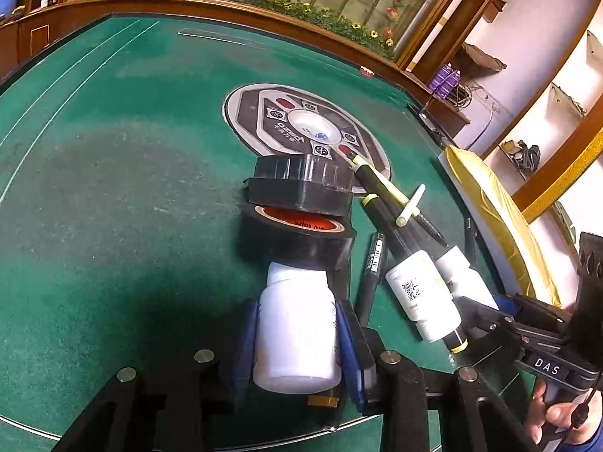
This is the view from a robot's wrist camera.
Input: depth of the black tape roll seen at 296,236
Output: It's about 10.8 centimeters away.
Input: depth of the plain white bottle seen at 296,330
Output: It's about 9.2 centimeters away.
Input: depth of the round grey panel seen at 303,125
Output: It's about 25.2 centimeters away.
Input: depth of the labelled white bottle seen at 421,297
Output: It's about 14.3 centimeters away.
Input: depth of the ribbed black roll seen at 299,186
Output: It's about 11.6 centimeters away.
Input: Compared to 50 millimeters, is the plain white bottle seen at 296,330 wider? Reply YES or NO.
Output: NO.
